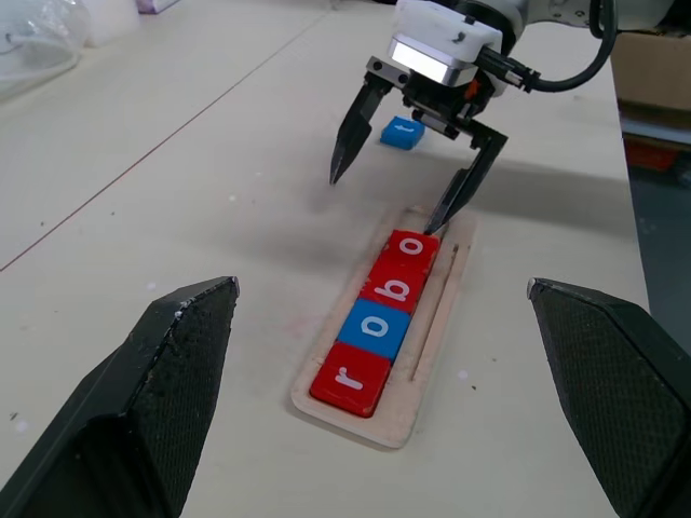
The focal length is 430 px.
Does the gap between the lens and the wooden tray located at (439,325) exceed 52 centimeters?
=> no
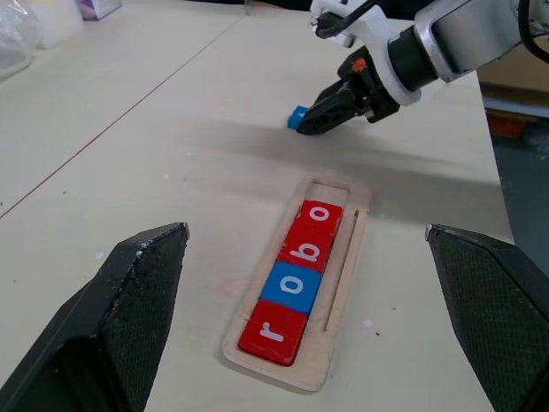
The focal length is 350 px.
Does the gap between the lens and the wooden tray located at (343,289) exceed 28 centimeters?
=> no
